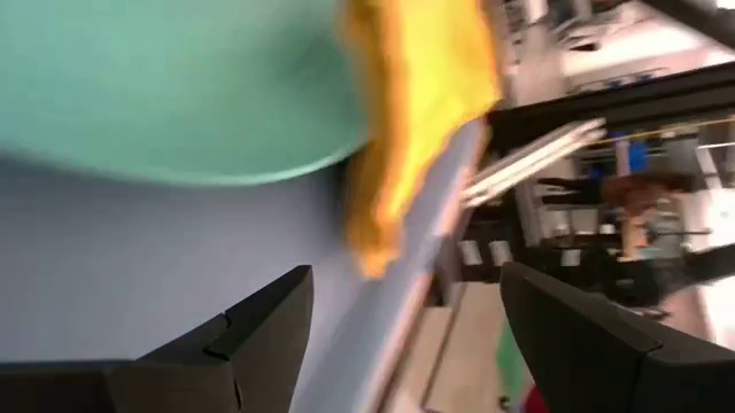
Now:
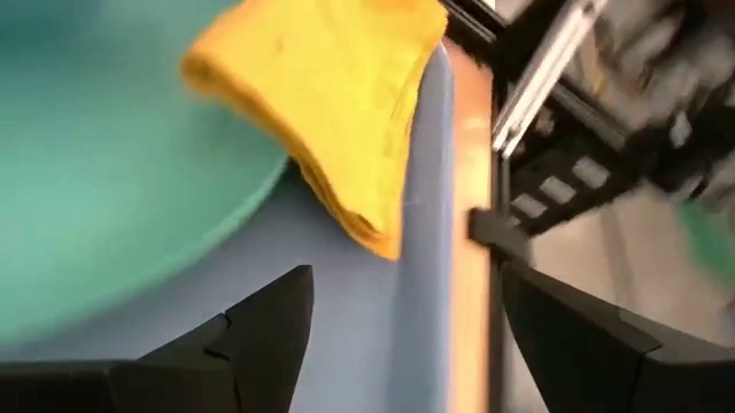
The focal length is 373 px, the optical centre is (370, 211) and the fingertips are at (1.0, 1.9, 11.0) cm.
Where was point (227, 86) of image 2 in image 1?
[380, 41]
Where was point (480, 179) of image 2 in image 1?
[451, 213]
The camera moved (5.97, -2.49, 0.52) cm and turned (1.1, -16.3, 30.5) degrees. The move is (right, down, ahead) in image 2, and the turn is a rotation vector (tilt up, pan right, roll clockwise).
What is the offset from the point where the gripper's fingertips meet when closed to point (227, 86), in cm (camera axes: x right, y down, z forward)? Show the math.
Same point in image 1: (380, 41)
Lens distortion: small
Corrected for the turn = (380, 41) rotated by (-1.1, 16.3, -30.5) degrees = (395, 38)
Parallax in x = 395 − 227 = 168 px
Pixels from centre = 395 − 370 = 25 px
Depth = (focal length × move right − pixels from centre × move ahead) / parallax = (373 × 5.97 − 25 × 0.52) / 168 = (2226.81 − 13) / 168 = 2213.81 / 168 = 13.2 cm
Right of the camera = (x − centre x) × depth / focal length = (227 − 370) × 13.2 / 373 = -5.1 cm
Down from the camera = (y − centre y) × depth / focal length = (86 − 211) × 13.2 / 373 = -4.4 cm
From the fingertips = (right, down, depth) − fingertips = (-5.1, -4.4, 13.2) − (1.0, 1.9, 11.0) = (-6.1, -6.3, 2.2) cm
Would closing now pinch that exact spot? no
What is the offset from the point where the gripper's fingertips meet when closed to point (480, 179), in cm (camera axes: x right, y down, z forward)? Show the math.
Same point in image 1: (451, 213)
Lens distortion: small
Corrected for the turn = (451, 213) rotated by (-1.1, 16.3, -30.5) degrees = (557, 145)
Parallax in x = 557 − 480 = 77 px
Pixels from centre = 557 − 370 = 187 px
Depth = (focal length × move right − pixels from centre × move ahead) / parallax = (373 × 5.97 − 187 × 0.52) / 77 = (2226.81 − 97.24) / 77 = 2129.57 / 77 = 27.7 cm
Right of the camera = (x − centre x) × depth / focal length = (480 − 370) × 27.7 / 373 = 8.2 cm
Down from the camera = (y − centre y) × depth / focal length = (179 − 211) × 27.7 / 373 = -2.4 cm
From the fingertips = (right, down, depth) − fingertips = (8.2, -2.4, 27.7) − (1.0, 1.9, 11.0) = (7.2, -4.3, 16.7) cm
Would closing now pinch that exact spot? no
